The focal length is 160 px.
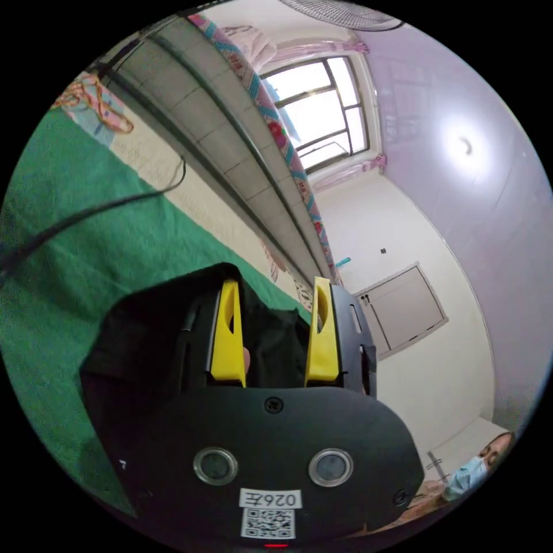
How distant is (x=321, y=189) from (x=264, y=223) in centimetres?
319.3

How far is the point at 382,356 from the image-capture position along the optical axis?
230.1 cm

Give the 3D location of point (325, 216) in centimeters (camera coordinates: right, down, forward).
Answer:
(111.5, -157.0, 363.6)

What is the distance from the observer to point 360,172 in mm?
3240

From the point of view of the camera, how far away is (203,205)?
1.222 ft

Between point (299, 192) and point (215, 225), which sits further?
point (299, 192)

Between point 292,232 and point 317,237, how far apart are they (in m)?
0.305

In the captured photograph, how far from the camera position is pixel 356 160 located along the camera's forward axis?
3.040 m

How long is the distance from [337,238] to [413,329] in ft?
7.909

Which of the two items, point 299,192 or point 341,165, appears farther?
point 341,165

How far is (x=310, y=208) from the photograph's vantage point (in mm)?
1241

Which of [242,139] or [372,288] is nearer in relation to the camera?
[242,139]

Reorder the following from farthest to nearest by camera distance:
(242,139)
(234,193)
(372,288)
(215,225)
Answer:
(372,288) → (234,193) → (242,139) → (215,225)

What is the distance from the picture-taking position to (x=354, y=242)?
125.31 inches

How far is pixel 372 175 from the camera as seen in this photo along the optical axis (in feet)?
11.314

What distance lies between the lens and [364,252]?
303.6 cm

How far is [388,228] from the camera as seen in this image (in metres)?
2.948

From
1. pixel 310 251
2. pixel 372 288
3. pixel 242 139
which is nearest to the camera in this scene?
pixel 242 139

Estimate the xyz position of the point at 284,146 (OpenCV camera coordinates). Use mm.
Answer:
(35, -800, 756)

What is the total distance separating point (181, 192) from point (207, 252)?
17.5 cm

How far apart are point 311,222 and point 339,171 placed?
303.5 centimetres

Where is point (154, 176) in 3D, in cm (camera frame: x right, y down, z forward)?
(-24.7, -20.9, 22.1)

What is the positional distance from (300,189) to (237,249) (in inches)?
34.25
